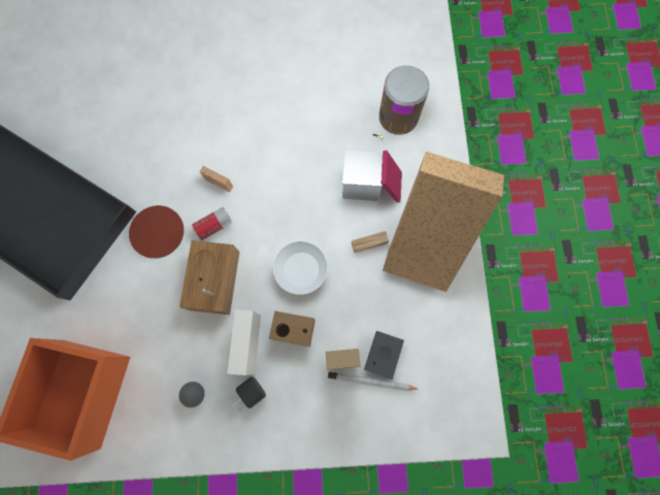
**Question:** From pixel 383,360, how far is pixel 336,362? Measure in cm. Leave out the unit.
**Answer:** 14.9

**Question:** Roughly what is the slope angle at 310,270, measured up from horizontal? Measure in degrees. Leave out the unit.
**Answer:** 0

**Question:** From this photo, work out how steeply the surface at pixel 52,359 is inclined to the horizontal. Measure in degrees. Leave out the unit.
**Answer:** 89

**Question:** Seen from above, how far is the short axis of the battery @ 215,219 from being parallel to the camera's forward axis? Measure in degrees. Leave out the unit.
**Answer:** 31

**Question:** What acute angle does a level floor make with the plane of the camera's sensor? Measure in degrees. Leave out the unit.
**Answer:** 13

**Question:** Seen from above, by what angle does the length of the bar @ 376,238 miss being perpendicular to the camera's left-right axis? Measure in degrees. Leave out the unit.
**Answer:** 76

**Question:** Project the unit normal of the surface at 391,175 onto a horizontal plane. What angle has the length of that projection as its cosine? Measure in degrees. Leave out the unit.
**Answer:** 23

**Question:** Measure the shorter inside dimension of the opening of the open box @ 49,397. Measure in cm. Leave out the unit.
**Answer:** 10.2

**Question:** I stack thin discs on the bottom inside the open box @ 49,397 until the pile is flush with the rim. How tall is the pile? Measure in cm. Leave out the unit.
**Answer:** 7.9

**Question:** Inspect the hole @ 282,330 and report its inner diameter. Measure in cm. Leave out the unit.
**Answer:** 2.2

